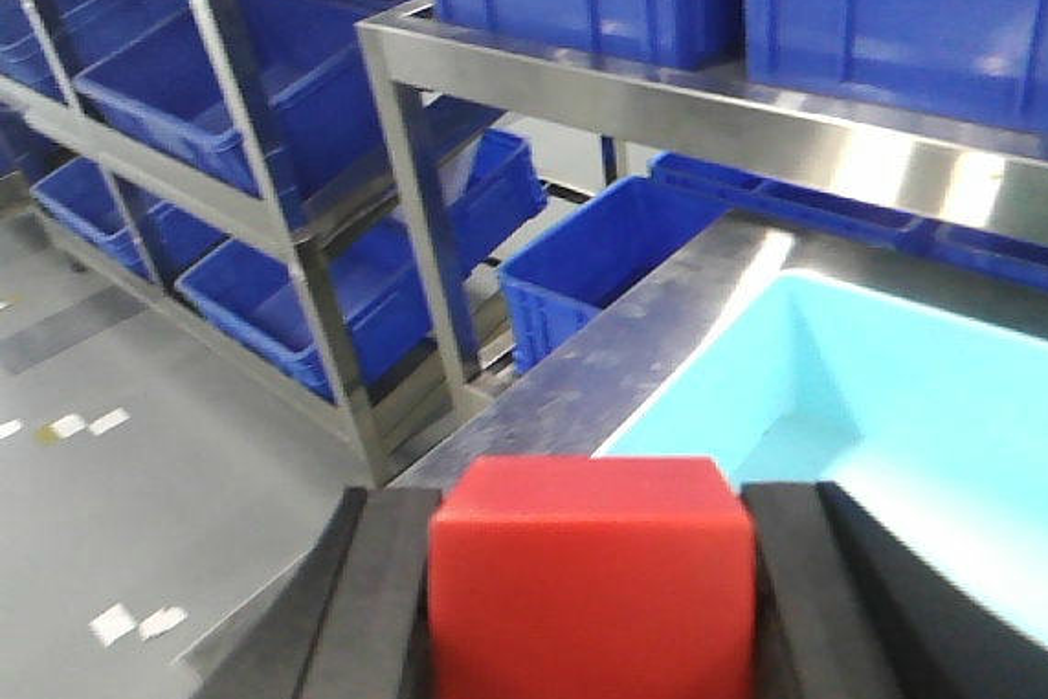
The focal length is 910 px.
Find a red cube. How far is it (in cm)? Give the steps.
Pixel: (593, 599)
Edge pixels: (430, 612), (755, 612)
Apparent size = 755 − 430 = 325 px
Actual size ≈ 3.3 cm
Distance = focal length × actual size ÷ apparent size = 910 × 3.3 ÷ 325 = 9.2 cm
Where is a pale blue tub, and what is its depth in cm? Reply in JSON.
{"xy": [957, 441], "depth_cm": 47.7}
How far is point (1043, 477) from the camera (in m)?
0.454
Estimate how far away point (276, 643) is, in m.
0.083
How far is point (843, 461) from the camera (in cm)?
51.1
